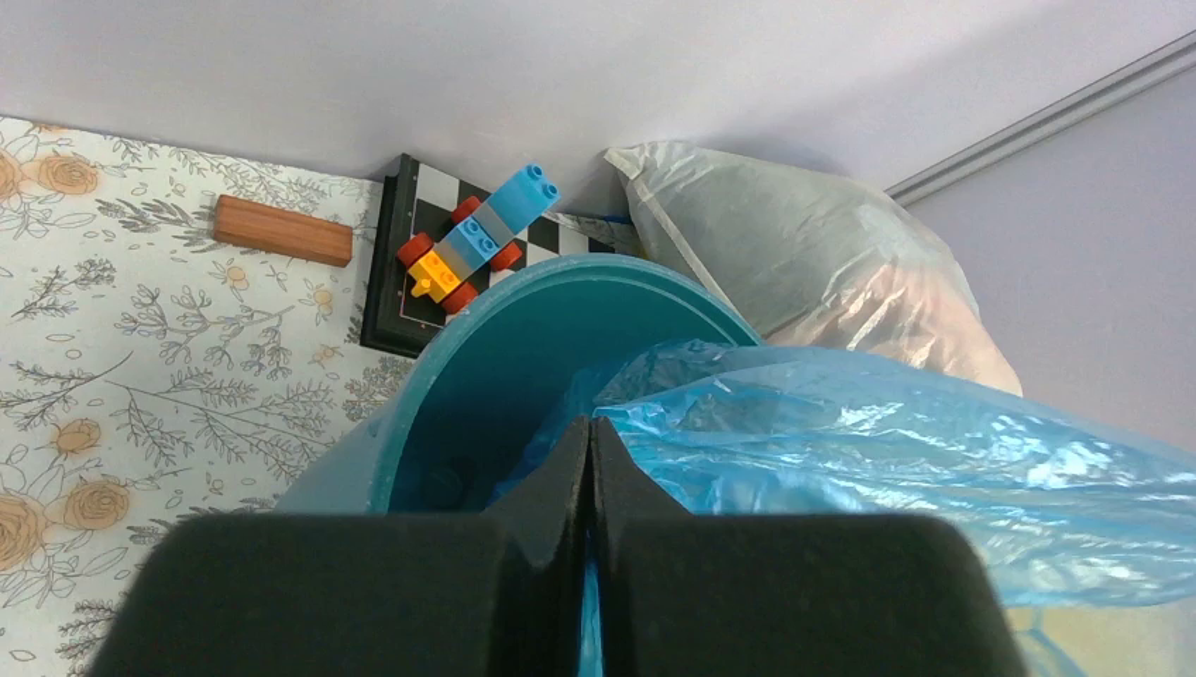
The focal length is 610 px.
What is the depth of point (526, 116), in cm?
48.6
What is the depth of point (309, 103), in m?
0.410
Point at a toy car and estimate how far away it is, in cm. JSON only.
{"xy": [487, 222], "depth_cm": 42.7}
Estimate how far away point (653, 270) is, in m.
0.262
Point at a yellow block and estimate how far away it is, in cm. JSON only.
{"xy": [429, 271], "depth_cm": 43.8}
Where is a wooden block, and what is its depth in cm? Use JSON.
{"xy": [255, 226], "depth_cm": 41.7}
